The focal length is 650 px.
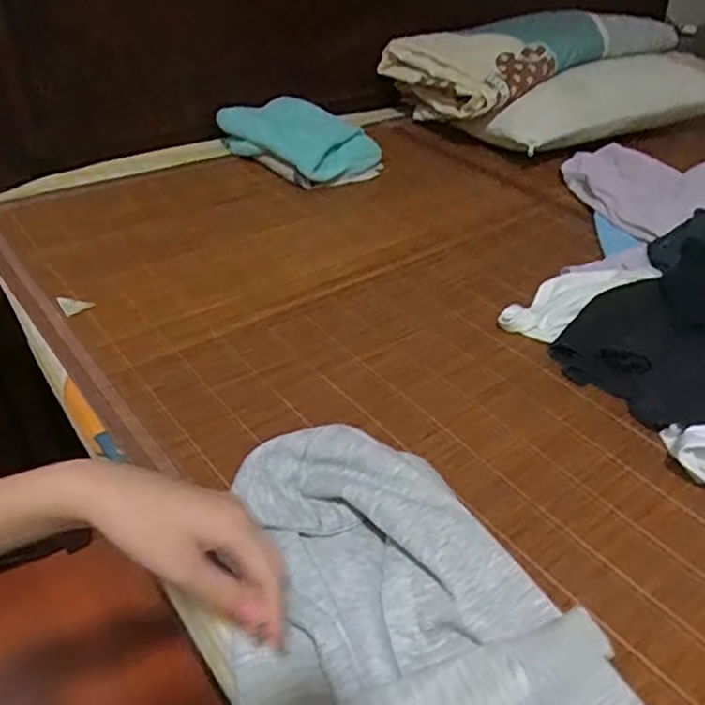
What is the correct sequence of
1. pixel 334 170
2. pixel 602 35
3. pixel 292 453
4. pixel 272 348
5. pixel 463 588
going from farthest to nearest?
pixel 602 35, pixel 334 170, pixel 272 348, pixel 292 453, pixel 463 588

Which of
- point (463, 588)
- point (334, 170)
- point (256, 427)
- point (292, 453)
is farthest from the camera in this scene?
point (334, 170)

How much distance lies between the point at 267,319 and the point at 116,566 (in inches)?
21.73

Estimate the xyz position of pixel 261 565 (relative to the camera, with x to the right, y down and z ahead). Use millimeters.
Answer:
(-50, 117, 359)

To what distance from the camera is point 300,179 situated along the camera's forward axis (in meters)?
0.989

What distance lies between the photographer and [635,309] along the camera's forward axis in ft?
2.321

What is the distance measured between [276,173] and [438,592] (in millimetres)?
758

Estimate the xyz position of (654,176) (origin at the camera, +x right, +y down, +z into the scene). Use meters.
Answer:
(0.471, -0.274, 1.015)

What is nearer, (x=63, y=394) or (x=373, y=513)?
(x=373, y=513)

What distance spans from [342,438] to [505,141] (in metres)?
0.773

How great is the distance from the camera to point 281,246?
881mm

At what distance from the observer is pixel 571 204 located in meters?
0.987

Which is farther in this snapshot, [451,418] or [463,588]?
[451,418]

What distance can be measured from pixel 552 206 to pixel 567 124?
230mm

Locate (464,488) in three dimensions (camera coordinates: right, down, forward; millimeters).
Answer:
(97, 118, 566)

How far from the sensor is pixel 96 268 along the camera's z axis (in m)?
0.805

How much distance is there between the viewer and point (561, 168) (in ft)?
3.487

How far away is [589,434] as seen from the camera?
0.623 meters

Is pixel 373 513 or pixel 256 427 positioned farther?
pixel 256 427

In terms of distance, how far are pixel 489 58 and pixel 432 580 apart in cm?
92.8

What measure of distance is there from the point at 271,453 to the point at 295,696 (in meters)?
0.187

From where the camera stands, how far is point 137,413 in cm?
61.2

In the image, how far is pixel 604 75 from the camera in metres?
1.157
